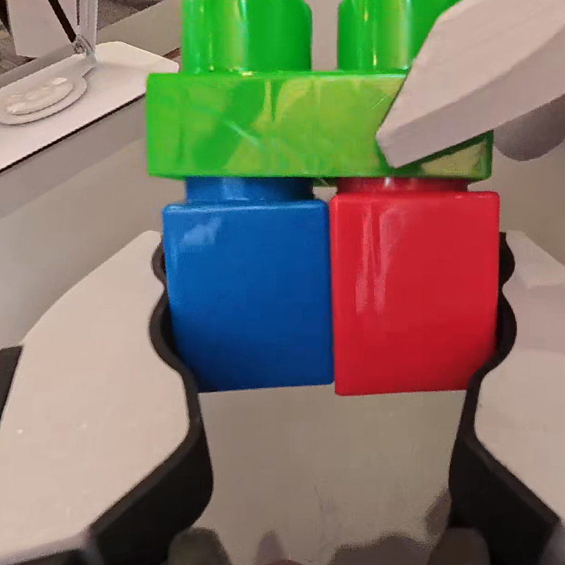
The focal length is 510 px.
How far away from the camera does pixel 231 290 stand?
0.099m

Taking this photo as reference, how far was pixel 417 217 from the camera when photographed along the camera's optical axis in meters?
0.090

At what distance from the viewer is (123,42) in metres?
0.575

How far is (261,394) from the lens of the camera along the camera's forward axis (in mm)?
224

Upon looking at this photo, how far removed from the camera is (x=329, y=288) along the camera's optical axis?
0.097 meters

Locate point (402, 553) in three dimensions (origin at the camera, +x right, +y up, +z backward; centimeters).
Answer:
(4.0, -8.9, -16.8)

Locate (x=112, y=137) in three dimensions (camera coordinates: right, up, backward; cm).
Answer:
(-13.4, 11.8, -42.3)

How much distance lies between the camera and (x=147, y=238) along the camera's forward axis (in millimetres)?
121

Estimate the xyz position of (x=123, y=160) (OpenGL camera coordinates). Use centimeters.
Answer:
(-11.7, 9.3, -39.4)

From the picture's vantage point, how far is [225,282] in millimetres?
99

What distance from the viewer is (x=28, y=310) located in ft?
0.984

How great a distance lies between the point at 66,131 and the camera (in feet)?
1.446
